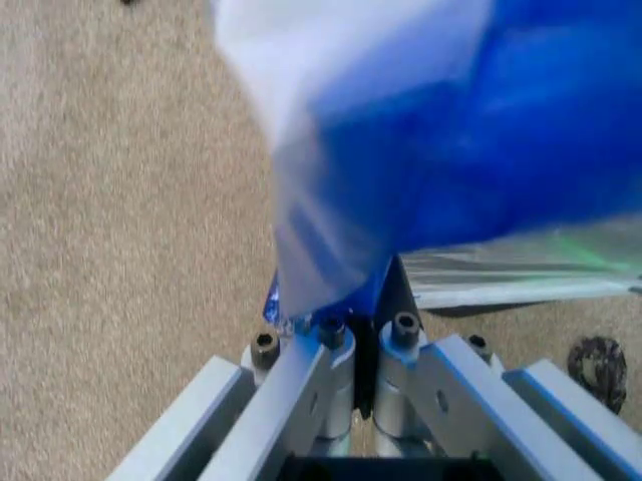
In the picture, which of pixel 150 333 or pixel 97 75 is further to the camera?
pixel 97 75

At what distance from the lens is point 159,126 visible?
0.41 meters

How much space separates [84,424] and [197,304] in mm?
140

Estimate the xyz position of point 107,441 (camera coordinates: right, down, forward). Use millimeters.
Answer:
(-213, 152, 330)

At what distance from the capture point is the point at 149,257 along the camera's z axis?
14.64 inches

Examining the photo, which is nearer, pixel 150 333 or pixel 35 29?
pixel 150 333

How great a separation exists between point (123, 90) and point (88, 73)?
0.05m

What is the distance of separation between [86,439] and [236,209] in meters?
0.23

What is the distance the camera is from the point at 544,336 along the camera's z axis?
38.5 cm

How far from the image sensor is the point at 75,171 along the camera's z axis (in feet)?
1.26

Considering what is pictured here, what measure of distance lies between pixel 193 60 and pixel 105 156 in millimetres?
141

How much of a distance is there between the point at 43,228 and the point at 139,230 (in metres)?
0.11

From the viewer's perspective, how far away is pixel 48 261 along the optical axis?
0.36 metres

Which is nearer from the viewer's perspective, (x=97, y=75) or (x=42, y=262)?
(x=42, y=262)

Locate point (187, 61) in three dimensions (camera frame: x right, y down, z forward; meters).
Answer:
(-0.171, -0.178, 0.426)

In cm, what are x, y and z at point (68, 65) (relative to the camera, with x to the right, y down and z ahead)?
(-31.7, -16.9, 41.3)

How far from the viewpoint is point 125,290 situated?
0.36 meters

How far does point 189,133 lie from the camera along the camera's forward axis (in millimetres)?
406

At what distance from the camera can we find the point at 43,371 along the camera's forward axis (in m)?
0.34

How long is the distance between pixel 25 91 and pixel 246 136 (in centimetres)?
27.2

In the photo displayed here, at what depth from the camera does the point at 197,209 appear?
38.8 cm
